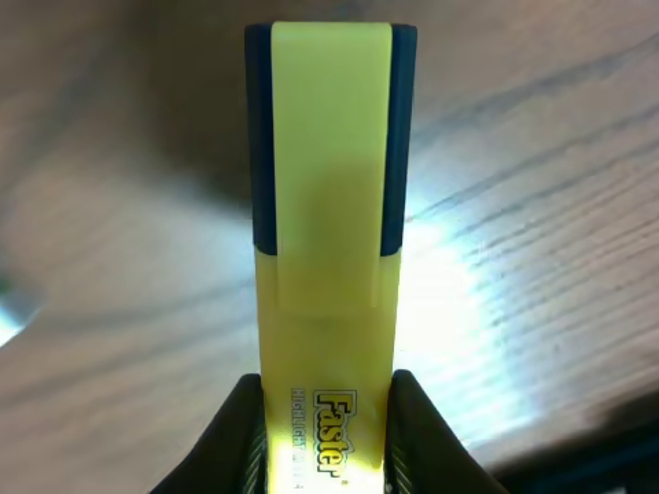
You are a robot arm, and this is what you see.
**the depth at the spot at (418, 253)?
a: 10 centimeters
b: 14 centimeters
c: 20 centimeters**
b: 14 centimeters

**How far into the scene is the spot at (387, 469), counting from the camera?
a: 15 centimeters
b: 8 centimeters**
b: 8 centimeters

**Is the spot at (516, 249) nearer to the point the photo was taken from than the spot at (202, 426)?
a: No
b: Yes**
b: Yes

